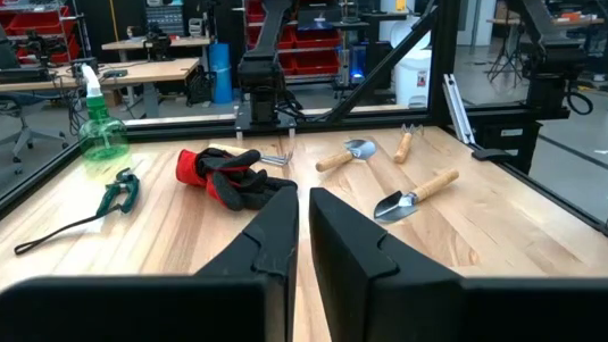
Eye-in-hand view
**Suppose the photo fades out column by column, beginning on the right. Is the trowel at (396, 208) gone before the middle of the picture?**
yes

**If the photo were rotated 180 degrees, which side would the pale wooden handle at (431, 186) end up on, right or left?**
left

